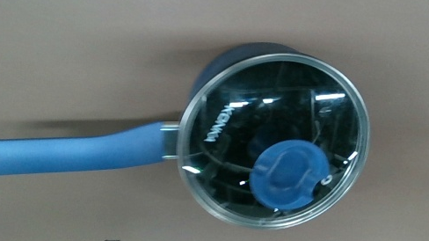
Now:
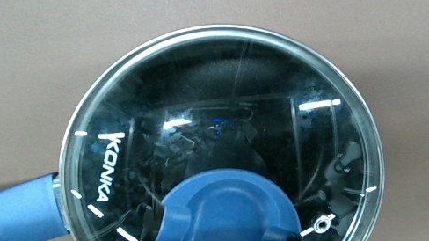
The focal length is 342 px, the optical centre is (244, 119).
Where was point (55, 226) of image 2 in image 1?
[157, 155]
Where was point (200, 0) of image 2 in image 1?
[258, 6]
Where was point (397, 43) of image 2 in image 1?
[384, 52]
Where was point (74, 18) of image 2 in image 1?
[164, 8]
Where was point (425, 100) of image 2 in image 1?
[395, 92]
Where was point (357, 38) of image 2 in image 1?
[359, 45]
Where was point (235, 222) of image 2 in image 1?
[294, 158]
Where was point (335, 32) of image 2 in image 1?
[345, 40]
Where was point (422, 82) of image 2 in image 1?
[395, 80]
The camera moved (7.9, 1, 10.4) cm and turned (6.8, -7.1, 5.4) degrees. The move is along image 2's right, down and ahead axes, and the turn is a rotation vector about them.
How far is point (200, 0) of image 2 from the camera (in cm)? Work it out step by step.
Same point in image 1: (258, 6)
Lens distortion: small
With the camera's turn undone = (258, 6) rotated by (-6.8, 7.1, -5.4) degrees = (291, 46)
Parallax in x = 291 - 200 = 91 px
Pixels from centre = 291 - 244 = 47 px
Depth = (focal length × move right - pixels from centre × move ahead) / parallax = (342 × 7.9 - 47 × 10.4) / 91 = (2701.8 - 488.8) / 91 = 2213 / 91 = 24.3 cm
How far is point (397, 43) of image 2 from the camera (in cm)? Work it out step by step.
Same point in image 1: (384, 52)
Lens distortion: small
With the camera's turn undone = (384, 52) rotated by (-6.8, 7.1, -5.4) degrees = (428, 75)
Parallax in y = 75 - 43 = 32 px
Pixels from centre = 75 - 119 = -44 px
Depth = (focal length × move down - pixels from centre × move ahead) / parallax = (342 × 1 - (-44) × 10.4) / 32 = (342 - (-457.6)) / 32 = 799.6 / 32 = 25.0 cm
